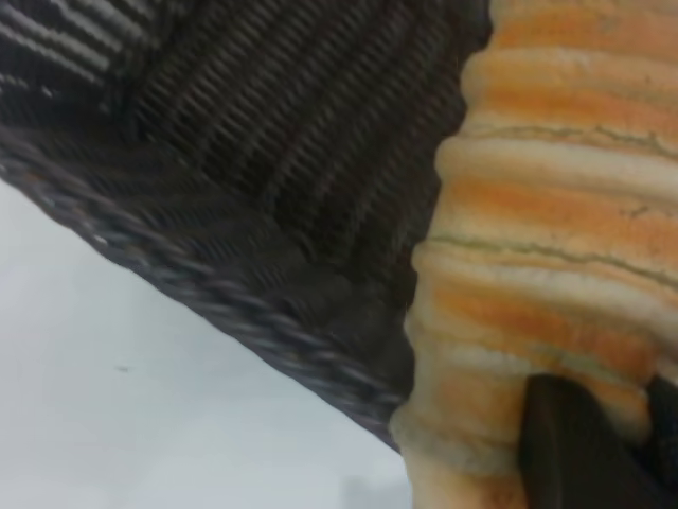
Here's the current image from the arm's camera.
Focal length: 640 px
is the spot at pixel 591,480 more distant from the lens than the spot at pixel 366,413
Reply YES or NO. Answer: NO.
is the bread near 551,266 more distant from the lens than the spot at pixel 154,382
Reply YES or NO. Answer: NO.
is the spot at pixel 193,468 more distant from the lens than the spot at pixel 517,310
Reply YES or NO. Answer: YES.
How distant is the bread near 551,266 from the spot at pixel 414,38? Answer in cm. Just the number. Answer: 22.7
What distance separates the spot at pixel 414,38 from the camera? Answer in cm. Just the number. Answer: 30.6
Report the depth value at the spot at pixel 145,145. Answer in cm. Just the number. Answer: 30.2
